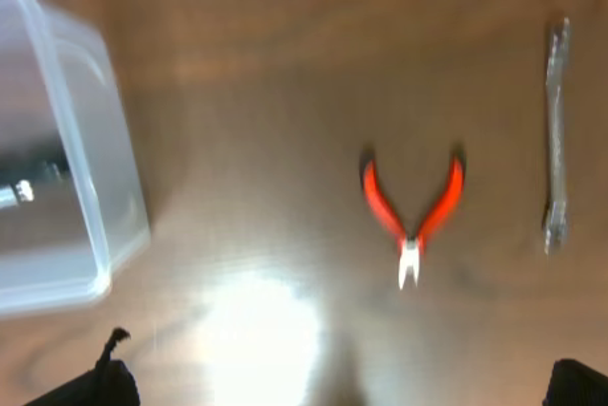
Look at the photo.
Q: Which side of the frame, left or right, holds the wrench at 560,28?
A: right
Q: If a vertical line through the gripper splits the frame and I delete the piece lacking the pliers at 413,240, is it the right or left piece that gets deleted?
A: left
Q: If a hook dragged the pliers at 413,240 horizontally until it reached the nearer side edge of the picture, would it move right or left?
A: right
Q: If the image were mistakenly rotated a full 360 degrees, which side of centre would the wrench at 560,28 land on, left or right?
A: right
